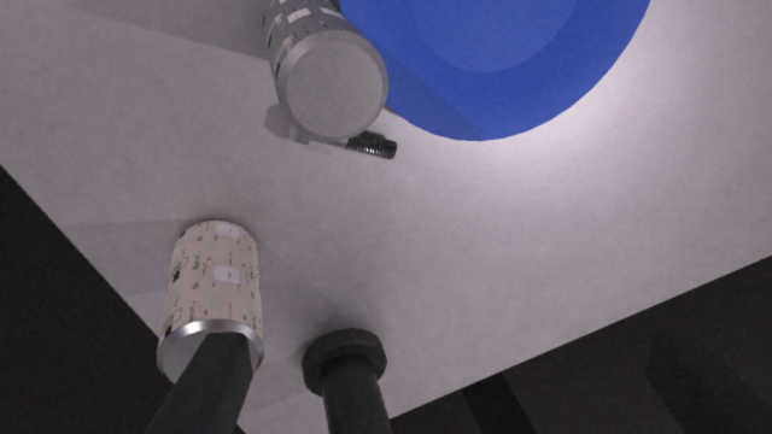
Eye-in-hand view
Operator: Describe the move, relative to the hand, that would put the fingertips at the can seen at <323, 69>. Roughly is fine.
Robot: Left: 4 cm / up: 4 cm / forward: 15 cm
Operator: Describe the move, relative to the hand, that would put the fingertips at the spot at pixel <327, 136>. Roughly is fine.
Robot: Left: 4 cm / up: 0 cm / forward: 15 cm
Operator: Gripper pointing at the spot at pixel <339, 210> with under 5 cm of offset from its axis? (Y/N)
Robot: N
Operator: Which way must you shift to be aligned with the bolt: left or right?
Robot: Left
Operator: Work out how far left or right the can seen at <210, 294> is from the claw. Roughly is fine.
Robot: Left: 13 cm
